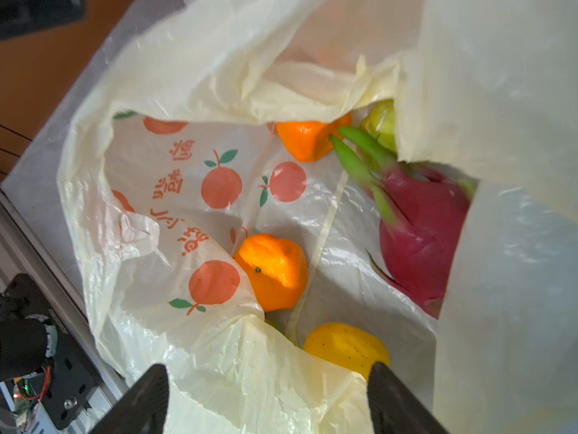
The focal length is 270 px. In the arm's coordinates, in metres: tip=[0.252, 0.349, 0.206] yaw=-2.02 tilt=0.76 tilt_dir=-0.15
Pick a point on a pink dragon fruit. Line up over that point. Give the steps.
Pink dragon fruit: at (421, 201)
Where the gripper would land: (315, 333)
Gap right in the picture ≈ 0.083 m
Gap up in the picture ≈ 0.089 m
Picture right, in the arm's axes = (cos(yaw), sin(yaw)) = (cos(-2.02), sin(-2.02)) = (-0.434, -0.901)
Picture up, in the arm's axes = (-sin(yaw), cos(yaw)) = (0.901, -0.434)
Move = gap right * picture right + gap up * picture up = 0.083 * (-0.434, -0.901) + 0.089 * (0.901, -0.434) = (0.044, -0.113) m
Target = tip + move = (0.252, 0.349) + (0.044, -0.113) = (0.296, 0.236) m
Length of the move = sqrt(0.044^2 + (-0.113)^2) = 0.121 m
Lined up before moving (within 0.02 m)? 0.121 >= 0.02, so no
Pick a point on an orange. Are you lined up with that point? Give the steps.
Orange: at (272, 261)
Where the gripper would land: (315, 333)
Gap right in the picture ≈ -0.036 m
Gap up in the picture ≈ 0.056 m
Picture right, in the arm's axes = (cos(yaw), sin(yaw)) = (cos(-2.02), sin(-2.02)) = (-0.434, -0.901)
Picture up, in the arm's axes = (-sin(yaw), cos(yaw)) = (0.901, -0.434)
Move = gap right * picture right + gap up * picture up = -0.036 * (-0.434, -0.901) + 0.056 * (0.901, -0.434) = (0.066, 0.008) m
Target = tip + move = (0.252, 0.349) + (0.066, 0.008) = (0.318, 0.357) m
Length of the move = sqrt(0.066^2 + 0.008^2) = 0.066 m
Lined up (within 0.02 m)? 0.066 >= 0.02, so no
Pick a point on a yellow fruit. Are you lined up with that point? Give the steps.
Yellow fruit: at (340, 344)
Where the gripper would land: (315, 333)
Gap right in the picture ≈ 0.020 m
Gap up in the picture ≈ -0.006 m
Picture right, in the arm's axes = (cos(yaw), sin(yaw)) = (cos(-2.02), sin(-2.02)) = (-0.434, -0.901)
Picture up, in the arm's axes = (-sin(yaw), cos(yaw)) = (0.901, -0.434)
Move = gap right * picture right + gap up * picture up = 0.020 * (-0.434, -0.901) + (-0.006) * (0.901, -0.434) = (-0.014, -0.015) m
Target = tip + move = (0.252, 0.349) + (-0.014, -0.015) = (0.238, 0.334) m
Length of the move = sqrt((-0.014)^2 + (-0.015)^2) = 0.021 m
Lined up (within 0.02 m)? 0.021 >= 0.02, so no
